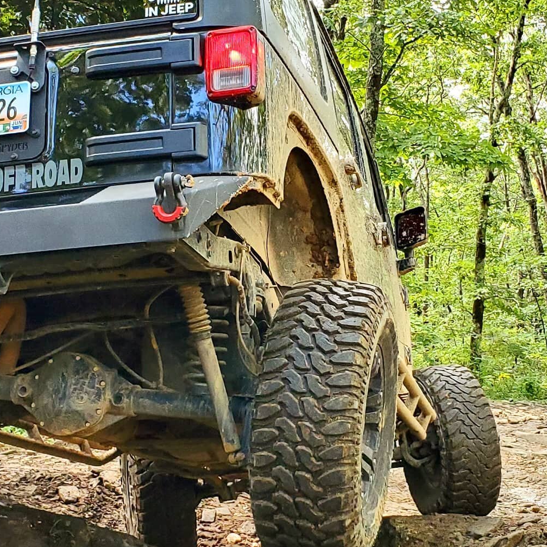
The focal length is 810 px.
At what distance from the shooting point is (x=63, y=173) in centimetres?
235

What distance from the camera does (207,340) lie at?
8.66ft

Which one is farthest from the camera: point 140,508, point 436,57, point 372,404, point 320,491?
point 436,57

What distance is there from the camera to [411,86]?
53.3 ft

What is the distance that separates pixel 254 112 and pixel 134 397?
1.05m

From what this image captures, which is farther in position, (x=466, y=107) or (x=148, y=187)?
(x=466, y=107)

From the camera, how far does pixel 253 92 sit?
92.0 inches

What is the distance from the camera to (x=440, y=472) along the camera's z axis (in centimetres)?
521

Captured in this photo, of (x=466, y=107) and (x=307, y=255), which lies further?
(x=466, y=107)

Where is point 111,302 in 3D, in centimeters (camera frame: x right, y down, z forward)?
(-58, 10, 288)

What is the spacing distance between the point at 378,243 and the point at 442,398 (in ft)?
3.76

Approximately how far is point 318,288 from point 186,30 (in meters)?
1.04

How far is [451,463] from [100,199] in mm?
3519

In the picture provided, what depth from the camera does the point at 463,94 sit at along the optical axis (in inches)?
888

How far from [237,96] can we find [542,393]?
1128 cm

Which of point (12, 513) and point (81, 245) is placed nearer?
point (81, 245)

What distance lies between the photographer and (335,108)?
13.4ft

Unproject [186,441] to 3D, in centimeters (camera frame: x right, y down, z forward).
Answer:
(-35, 68, 327)

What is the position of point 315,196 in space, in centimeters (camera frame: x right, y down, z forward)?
(17, -32, 342)

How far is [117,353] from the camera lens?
307cm

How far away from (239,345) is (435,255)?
86.3 feet

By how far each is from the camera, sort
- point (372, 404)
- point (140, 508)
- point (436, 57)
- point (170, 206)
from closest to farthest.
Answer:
1. point (170, 206)
2. point (372, 404)
3. point (140, 508)
4. point (436, 57)

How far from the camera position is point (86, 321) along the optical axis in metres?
2.84
